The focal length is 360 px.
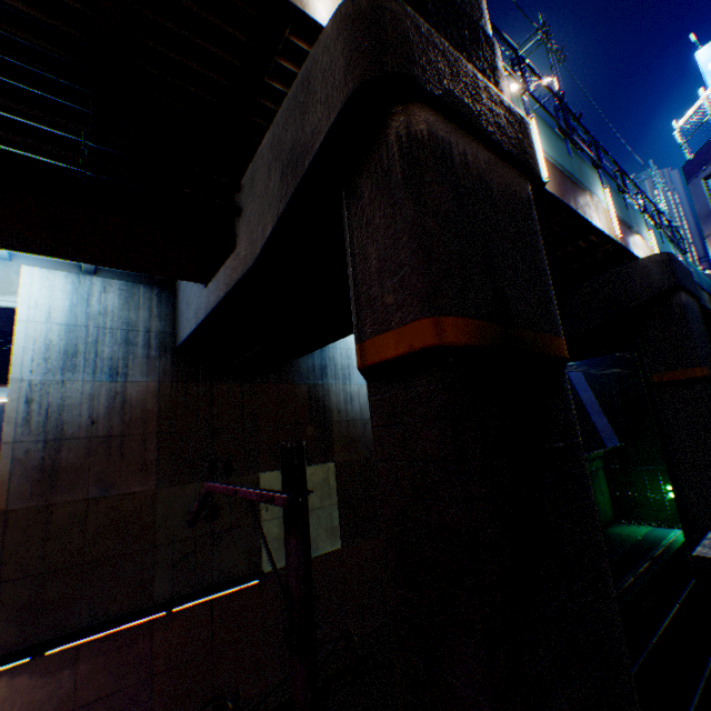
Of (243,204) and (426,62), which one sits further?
(243,204)

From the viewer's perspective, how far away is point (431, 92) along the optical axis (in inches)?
175

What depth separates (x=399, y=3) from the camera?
4480 mm

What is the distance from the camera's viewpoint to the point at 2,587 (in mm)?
7793

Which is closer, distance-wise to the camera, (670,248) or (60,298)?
(60,298)

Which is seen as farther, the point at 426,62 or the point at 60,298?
the point at 60,298

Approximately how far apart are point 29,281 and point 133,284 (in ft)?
7.65

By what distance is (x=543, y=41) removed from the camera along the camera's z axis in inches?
552

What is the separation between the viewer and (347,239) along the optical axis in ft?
16.4

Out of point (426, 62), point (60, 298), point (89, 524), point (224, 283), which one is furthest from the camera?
point (60, 298)

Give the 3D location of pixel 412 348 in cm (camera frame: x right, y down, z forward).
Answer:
(62, -8, 388)

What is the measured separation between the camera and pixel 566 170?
999 cm

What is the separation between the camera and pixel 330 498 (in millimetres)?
13109

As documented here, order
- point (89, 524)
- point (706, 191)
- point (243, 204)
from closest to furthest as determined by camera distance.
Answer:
point (243, 204)
point (89, 524)
point (706, 191)

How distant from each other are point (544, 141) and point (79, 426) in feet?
46.8

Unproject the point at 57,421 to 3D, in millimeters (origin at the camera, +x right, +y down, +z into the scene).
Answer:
(-7512, 1665, 8953)

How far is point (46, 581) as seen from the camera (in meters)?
8.21

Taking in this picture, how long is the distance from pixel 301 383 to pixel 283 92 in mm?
9368

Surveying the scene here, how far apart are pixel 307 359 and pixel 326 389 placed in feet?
4.61

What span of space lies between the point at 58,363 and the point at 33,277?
238 cm

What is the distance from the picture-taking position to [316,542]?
12383 millimetres

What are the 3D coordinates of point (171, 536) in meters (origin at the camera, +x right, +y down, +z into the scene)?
(-5.11, 5.01, 9.88)

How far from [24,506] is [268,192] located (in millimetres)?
9112
